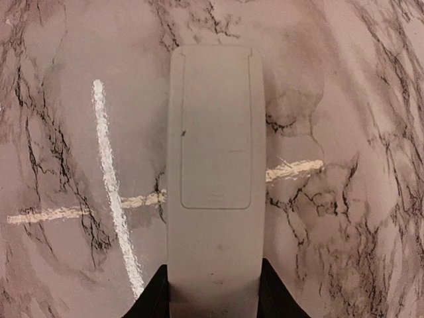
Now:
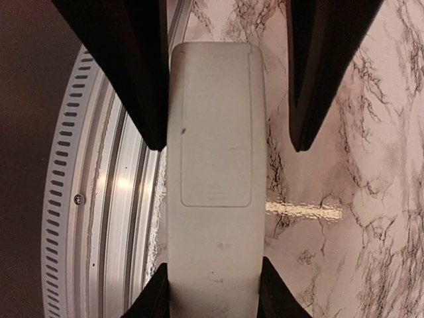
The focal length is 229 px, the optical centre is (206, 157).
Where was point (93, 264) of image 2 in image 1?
out of view
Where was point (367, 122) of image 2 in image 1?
[222, 7]
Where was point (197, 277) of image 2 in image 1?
moved
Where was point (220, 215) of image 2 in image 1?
moved
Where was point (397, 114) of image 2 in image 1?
out of view
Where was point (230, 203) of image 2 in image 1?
moved
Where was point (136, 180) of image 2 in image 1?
out of view
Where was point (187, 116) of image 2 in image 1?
moved
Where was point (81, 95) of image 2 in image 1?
out of view
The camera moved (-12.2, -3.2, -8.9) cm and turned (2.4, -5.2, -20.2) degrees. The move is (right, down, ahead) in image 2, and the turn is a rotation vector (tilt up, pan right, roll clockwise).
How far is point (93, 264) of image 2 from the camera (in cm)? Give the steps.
Match in image 1: out of view, so can't triangulate
Depth by eye: about 19.2 cm
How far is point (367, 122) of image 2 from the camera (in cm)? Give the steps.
Match in image 1: (222, 7)
Lens distortion: too large to triangulate
Depth by eye: about 19.6 cm
